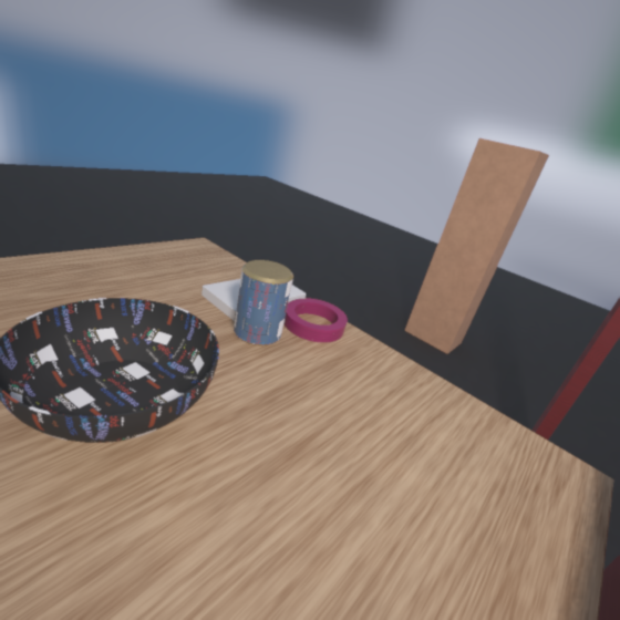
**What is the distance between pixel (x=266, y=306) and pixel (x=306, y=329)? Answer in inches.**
Approximately 3.8in

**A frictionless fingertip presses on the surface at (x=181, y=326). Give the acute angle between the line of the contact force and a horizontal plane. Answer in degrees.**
Approximately 16 deg

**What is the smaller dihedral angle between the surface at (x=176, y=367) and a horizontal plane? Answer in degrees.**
Approximately 40 deg

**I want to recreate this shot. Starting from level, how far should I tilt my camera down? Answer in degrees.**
Approximately 27 deg

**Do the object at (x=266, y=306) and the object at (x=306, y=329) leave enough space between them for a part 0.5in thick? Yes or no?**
Yes

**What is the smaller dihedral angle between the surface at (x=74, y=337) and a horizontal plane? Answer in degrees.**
Approximately 57 deg

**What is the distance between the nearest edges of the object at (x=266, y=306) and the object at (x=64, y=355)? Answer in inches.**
Approximately 3.4in

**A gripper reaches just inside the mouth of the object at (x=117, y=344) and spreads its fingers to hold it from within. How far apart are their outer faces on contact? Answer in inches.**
Approximately 7.8in

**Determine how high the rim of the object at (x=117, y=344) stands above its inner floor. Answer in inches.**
Approximately 2.6in

